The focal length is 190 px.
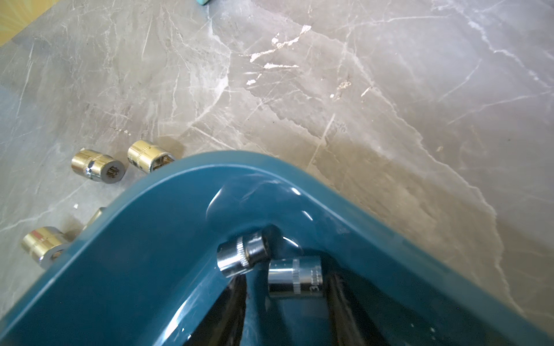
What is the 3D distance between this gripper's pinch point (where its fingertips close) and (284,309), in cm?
1.5

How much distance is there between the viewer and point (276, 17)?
0.606ft

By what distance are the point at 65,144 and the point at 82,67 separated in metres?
0.094

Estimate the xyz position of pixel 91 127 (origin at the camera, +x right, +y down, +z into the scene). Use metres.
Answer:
(-0.173, -0.040, 0.179)

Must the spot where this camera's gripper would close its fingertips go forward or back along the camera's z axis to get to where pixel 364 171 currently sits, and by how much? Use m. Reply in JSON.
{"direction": "forward", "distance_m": 0.026}

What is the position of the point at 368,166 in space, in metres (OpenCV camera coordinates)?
(0.056, -0.004, 0.122)

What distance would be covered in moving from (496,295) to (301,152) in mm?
117

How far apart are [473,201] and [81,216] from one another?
0.261 meters

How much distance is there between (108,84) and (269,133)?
18.2 cm

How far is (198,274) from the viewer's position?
4.46 inches

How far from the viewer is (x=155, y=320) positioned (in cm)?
10.4

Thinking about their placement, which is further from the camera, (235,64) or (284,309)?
(235,64)

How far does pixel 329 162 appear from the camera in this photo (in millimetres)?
127

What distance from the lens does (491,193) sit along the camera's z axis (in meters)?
0.106

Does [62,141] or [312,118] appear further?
[62,141]

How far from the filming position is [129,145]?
0.534 ft

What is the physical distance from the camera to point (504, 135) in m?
0.115

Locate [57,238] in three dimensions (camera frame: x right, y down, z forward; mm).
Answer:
(-151, 41, 132)

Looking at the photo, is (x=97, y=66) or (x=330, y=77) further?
(x=97, y=66)

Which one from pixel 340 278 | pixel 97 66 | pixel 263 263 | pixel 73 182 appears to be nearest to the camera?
pixel 340 278

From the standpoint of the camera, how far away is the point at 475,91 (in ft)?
0.417

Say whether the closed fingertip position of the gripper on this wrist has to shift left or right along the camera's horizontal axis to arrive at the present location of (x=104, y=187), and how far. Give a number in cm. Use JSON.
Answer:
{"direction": "left", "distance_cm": 13.9}

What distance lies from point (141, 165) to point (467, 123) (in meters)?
0.214

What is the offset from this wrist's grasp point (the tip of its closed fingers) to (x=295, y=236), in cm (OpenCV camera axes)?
(0.8, -1.9, 1.1)

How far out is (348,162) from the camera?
0.410 feet

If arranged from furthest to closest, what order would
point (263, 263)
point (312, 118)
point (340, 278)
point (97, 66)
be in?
point (97, 66)
point (312, 118)
point (263, 263)
point (340, 278)

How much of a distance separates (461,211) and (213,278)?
5.58 inches
